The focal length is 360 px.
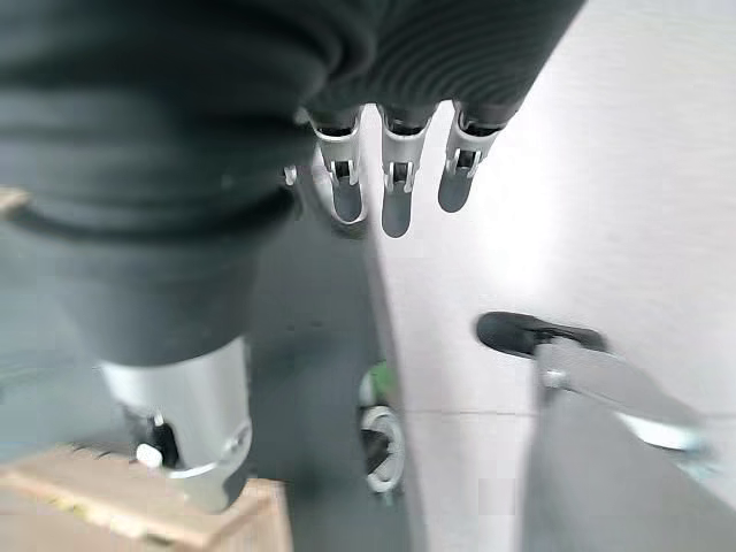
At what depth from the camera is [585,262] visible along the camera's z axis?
578 mm

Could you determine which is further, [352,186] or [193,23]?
[352,186]

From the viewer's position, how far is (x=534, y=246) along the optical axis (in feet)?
1.950

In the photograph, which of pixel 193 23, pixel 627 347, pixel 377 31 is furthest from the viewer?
pixel 627 347

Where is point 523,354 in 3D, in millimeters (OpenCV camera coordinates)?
(276, 98, 580)

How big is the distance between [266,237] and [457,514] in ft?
2.422

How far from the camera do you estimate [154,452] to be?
0.073m

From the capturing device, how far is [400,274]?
644 millimetres

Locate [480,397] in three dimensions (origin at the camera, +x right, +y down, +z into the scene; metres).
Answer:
(0.225, 0.180, 0.632)

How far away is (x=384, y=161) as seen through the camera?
163mm

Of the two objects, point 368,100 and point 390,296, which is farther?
point 390,296

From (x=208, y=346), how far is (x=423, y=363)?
2.038ft

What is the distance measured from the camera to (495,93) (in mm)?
91

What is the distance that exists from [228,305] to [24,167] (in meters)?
0.033

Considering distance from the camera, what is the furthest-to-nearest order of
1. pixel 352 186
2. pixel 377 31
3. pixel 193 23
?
pixel 352 186 > pixel 377 31 > pixel 193 23

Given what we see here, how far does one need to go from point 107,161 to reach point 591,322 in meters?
0.680

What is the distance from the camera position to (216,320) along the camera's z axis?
6.5 cm

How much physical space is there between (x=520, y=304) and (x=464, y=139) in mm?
528

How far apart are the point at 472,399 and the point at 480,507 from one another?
18.8 centimetres

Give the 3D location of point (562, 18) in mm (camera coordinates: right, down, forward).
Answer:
(41, -53, 70)

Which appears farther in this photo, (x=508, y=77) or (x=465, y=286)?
(x=465, y=286)

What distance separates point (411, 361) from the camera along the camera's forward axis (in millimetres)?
661

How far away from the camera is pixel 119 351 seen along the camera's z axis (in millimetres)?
62
